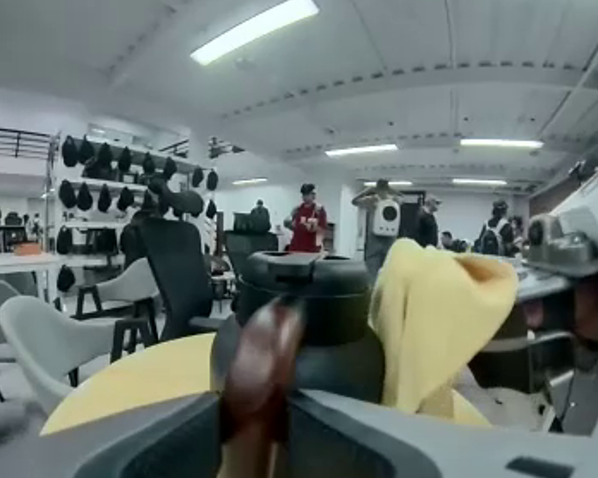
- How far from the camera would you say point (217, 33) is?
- around 2124 millimeters
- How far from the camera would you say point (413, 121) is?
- around 3998 millimeters
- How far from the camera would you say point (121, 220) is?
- around 2260 millimeters
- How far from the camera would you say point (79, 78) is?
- around 2189 millimeters
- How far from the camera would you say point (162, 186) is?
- around 1004 millimeters
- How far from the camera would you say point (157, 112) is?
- around 3164 millimeters
